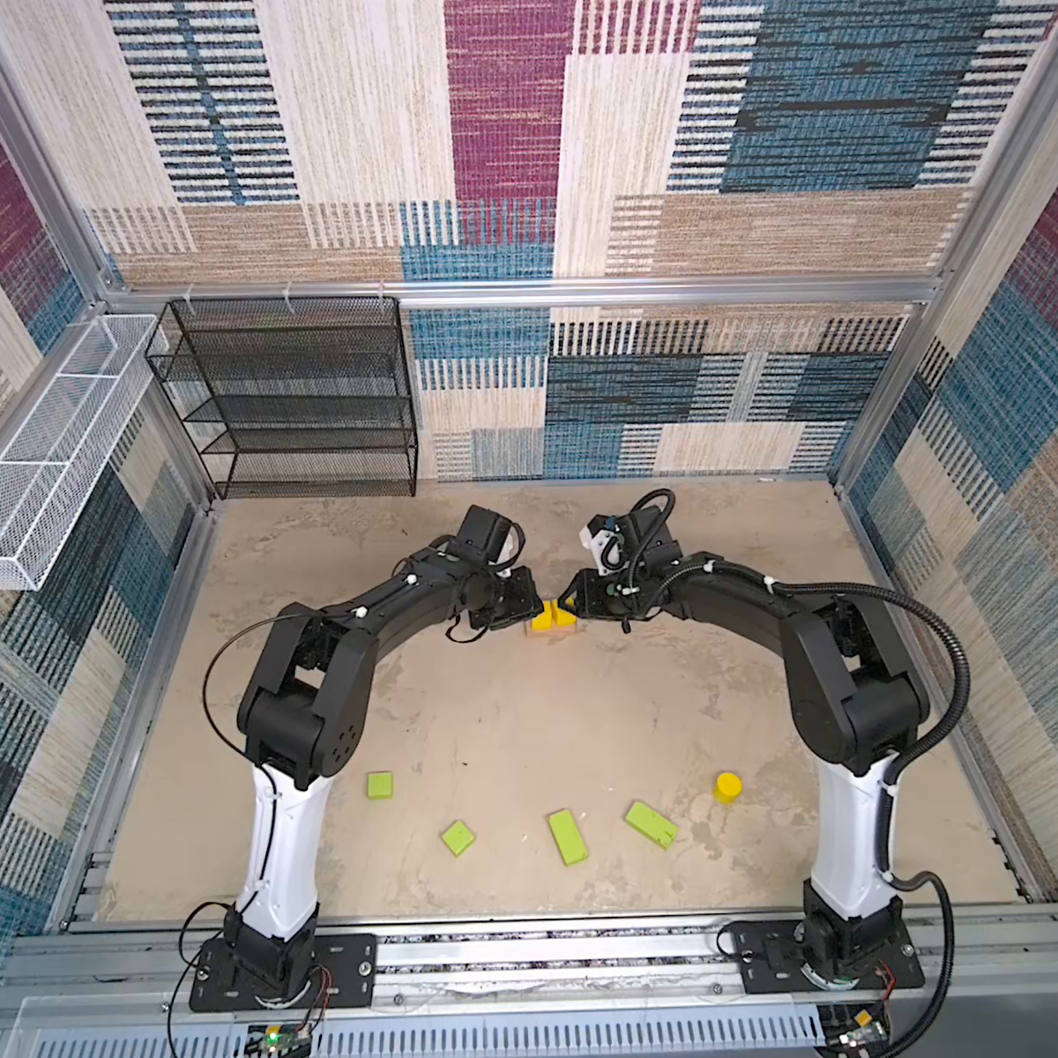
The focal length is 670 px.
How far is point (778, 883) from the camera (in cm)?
81.0
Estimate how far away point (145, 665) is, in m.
1.06
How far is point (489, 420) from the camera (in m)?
1.17
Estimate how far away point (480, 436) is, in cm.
119.4
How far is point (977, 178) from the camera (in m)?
0.86
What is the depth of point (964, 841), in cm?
84.1
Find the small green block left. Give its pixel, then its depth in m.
(380, 785), 0.873 m
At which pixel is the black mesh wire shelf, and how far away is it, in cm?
(277, 397), 112.2 cm
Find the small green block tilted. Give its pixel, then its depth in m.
(457, 838), 0.834 m
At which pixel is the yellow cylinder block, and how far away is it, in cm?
(729, 785), 86.1 cm
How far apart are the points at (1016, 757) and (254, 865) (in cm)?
93.3
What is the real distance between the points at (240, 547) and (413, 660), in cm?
38.3
